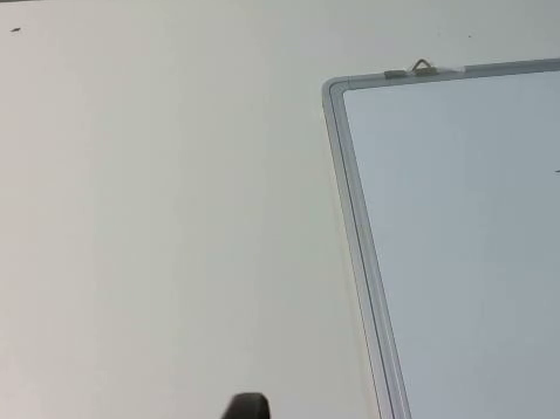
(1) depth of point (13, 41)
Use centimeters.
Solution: 71.5 centimetres
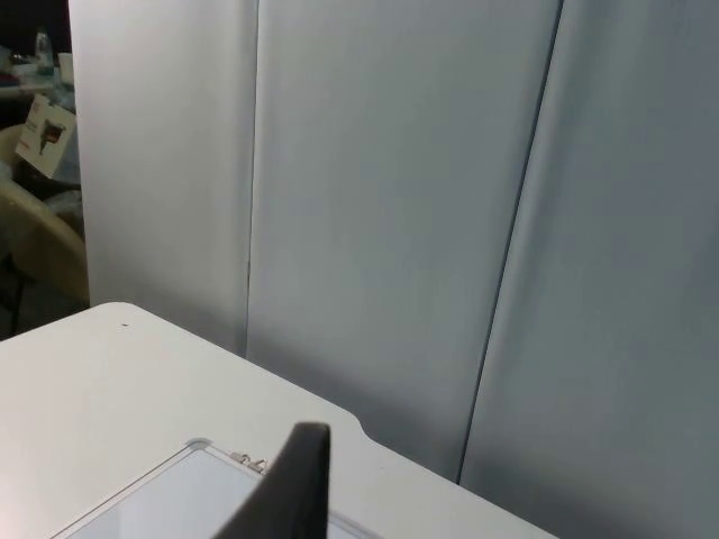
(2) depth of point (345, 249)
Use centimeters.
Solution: 90.8 centimetres
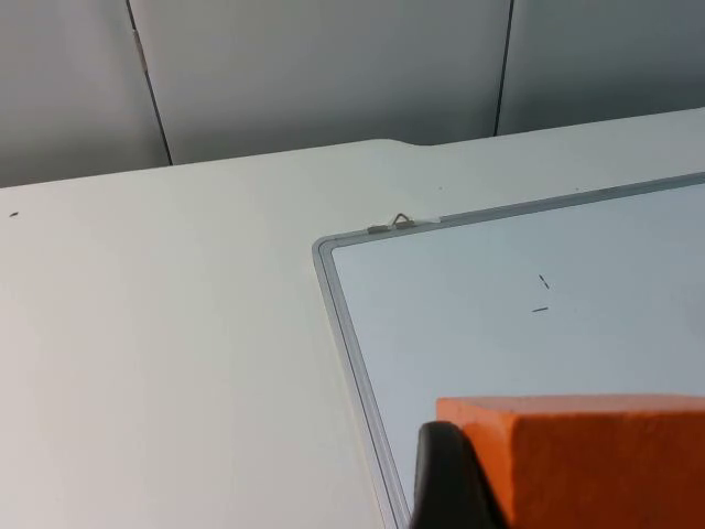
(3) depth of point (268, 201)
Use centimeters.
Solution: 69.9 centimetres
